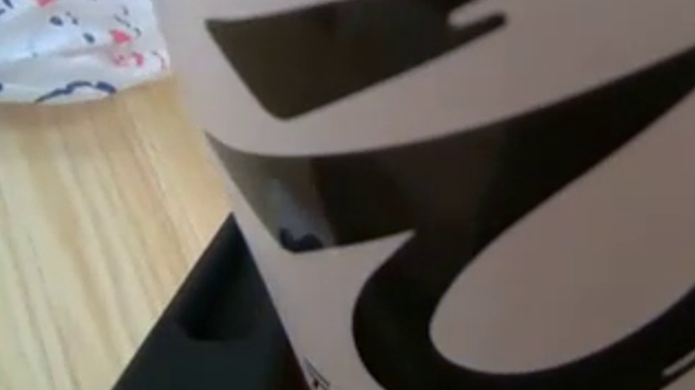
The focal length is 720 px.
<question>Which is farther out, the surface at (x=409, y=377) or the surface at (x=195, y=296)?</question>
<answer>surface at (x=195, y=296)</answer>
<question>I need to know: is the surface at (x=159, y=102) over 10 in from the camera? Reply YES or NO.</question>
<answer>YES.</answer>
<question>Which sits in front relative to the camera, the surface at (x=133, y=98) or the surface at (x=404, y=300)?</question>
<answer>surface at (x=404, y=300)</answer>
